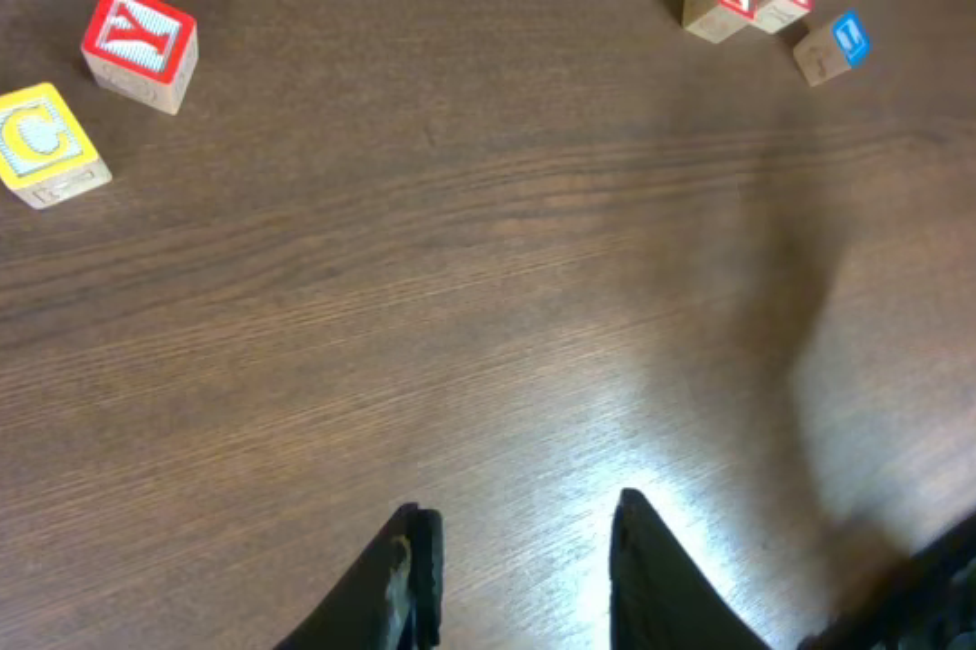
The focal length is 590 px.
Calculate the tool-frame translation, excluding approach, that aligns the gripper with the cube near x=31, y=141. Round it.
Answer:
Left by 17 cm, up by 4 cm
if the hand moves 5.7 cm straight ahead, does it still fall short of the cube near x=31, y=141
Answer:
Yes
